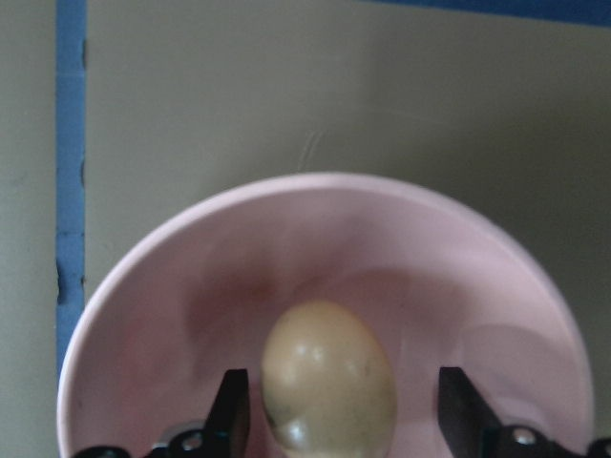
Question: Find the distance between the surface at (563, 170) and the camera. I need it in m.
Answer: 0.154 m

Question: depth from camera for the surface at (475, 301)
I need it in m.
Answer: 0.130 m

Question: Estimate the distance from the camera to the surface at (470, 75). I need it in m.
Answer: 0.147 m

